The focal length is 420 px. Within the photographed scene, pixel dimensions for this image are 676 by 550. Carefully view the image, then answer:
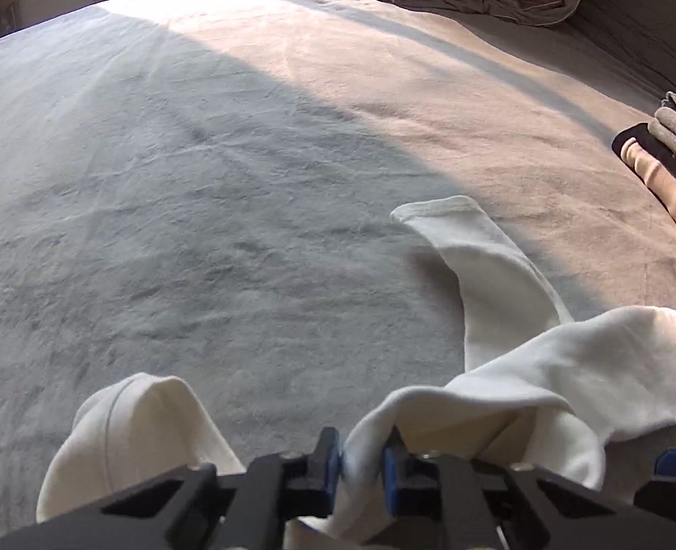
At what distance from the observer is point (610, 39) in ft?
2.343

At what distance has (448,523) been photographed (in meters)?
0.065

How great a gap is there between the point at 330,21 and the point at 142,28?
0.355 metres

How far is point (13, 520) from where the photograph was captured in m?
0.142

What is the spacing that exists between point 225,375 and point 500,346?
0.486ft

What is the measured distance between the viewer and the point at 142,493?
0.077m

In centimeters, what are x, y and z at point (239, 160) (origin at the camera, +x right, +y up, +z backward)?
(-8.0, 9.4, -33.0)

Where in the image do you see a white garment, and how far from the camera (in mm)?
[560, 367], 182 mm

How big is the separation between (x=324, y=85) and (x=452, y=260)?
0.941ft

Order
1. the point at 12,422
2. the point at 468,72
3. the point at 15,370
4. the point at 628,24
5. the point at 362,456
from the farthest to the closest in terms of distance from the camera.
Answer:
the point at 628,24 → the point at 468,72 → the point at 15,370 → the point at 12,422 → the point at 362,456

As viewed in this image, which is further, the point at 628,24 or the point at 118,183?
the point at 628,24

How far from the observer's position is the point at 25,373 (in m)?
0.198

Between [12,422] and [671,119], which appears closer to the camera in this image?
[12,422]

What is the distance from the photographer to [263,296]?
239 mm

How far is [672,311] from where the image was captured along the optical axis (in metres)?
0.213

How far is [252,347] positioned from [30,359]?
14.4 centimetres

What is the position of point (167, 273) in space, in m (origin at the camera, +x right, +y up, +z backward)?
(-0.106, 0.003, -0.249)

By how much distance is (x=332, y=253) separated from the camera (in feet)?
0.872
